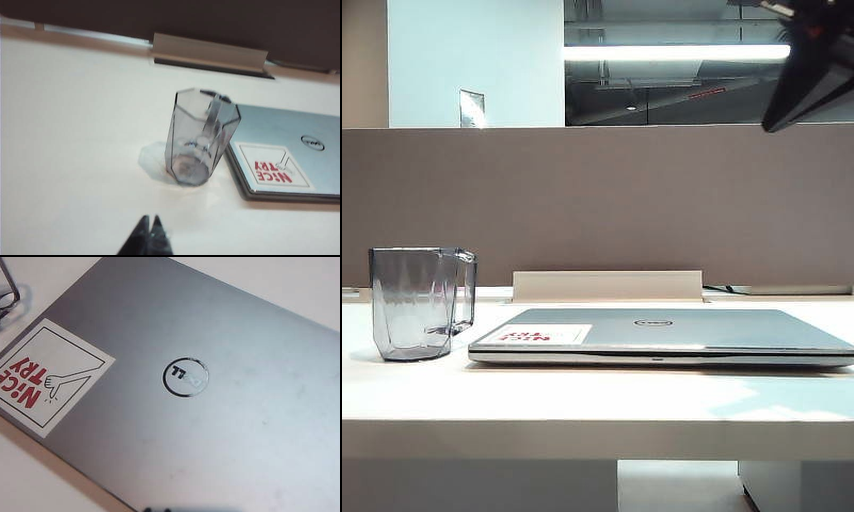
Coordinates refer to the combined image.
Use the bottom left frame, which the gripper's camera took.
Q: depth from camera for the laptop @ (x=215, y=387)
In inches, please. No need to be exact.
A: 13 in.
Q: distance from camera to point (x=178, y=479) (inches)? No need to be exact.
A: 11 in.
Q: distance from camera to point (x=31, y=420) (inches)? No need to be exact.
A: 13 in.
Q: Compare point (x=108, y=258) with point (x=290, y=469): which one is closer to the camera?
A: Point (x=290, y=469).
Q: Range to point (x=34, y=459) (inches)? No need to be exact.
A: 13 in.
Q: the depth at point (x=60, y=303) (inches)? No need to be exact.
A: 15 in.
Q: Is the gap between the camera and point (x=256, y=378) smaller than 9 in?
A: No.
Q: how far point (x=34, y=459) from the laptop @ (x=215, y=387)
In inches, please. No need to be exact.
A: 6 in.
